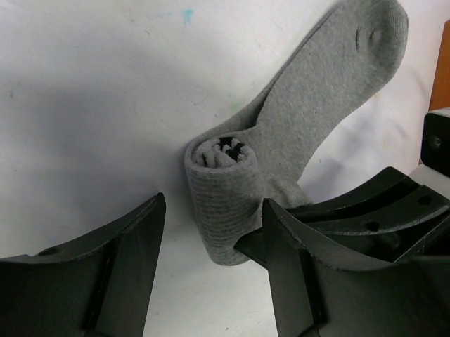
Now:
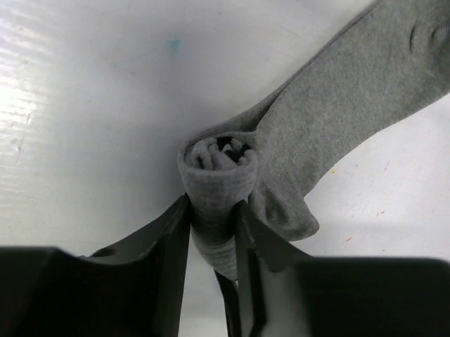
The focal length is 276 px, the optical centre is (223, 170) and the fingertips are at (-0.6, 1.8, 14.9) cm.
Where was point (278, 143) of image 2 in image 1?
[271, 136]
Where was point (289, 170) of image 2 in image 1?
[281, 161]
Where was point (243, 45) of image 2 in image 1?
[243, 29]
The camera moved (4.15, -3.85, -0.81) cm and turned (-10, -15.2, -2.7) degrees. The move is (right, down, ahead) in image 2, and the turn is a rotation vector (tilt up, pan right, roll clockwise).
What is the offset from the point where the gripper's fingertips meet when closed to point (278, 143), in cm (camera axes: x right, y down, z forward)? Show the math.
Same point in image 1: (271, 136)
Lens distortion: small
With the camera's turn undone = (271, 136) rotated by (10, 15.2, 2.7) degrees = (359, 84)
Parallax in x = 359 − 278 = 81 px
Pixels from centre = 359 − 223 = 136 px
Depth = (focal length × move right − pixels from centre × move ahead) / parallax = (276 × 4.15 − 136 × (-0.81)) / 81 = (1145.4 − (-110.16)) / 81 = 1255.56 / 81 = 15.5 cm
Right of the camera = (x − centre x) × depth / focal length = (278 − 223) × 15.5 / 276 = 3.1 cm
Down from the camera = (y − centre y) × depth / focal length = (143 − 170) × 15.5 / 276 = -1.5 cm
Offset = (right, down, depth) − fingertips = (3.1, -1.5, 15.5) − (-0.6, 1.8, 14.9) = (3.7, -3.3, 0.6) cm
Would the fingertips close on that exact spot? no
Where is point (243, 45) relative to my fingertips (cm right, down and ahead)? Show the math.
Same point in image 1: (243, 29)
Lens distortion: small
With the camera's turn undone = (243, 29) rotated by (10, 15.2, 2.7) degrees = (337, -48)
Parallax in x = 337 − 243 = 94 px
Pixels from centre = 337 − 223 = 114 px
Depth = (focal length × move right − pixels from centre × move ahead) / parallax = (276 × 4.15 − 114 × (-0.81)) / 94 = (1145.4 − (-92.34)) / 94 = 1237.74 / 94 = 13.2 cm
Right of the camera = (x − centre x) × depth / focal length = (243 − 223) × 13.2 / 276 = 1.0 cm
Down from the camera = (y − centre y) × depth / focal length = (45 − 170) × 13.2 / 276 = -6.0 cm
Offset = (right, down, depth) − fingertips = (1.0, -6.0, 13.2) − (-0.6, 1.8, 14.9) = (1.6, -7.8, -1.7) cm
Would the fingertips close on that exact spot? no
